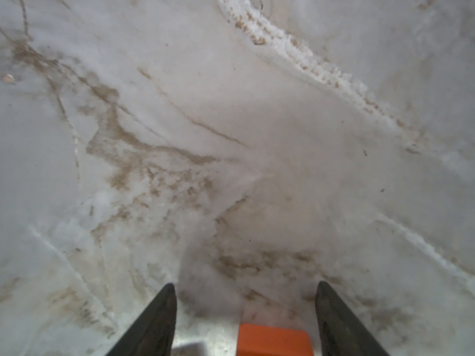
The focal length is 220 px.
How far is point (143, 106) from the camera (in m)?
0.103
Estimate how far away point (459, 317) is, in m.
0.094
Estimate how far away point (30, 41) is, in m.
0.107
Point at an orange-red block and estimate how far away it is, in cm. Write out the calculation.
Pixel: (269, 346)
Endpoints: (237, 346), (311, 346)
Size in pixels = 311 - 237 = 74 px
Actual size ≈ 2.9 cm
Depth = focal length × actual size / size in pixels = 220 × 2.9 / 74 = 8.6 cm
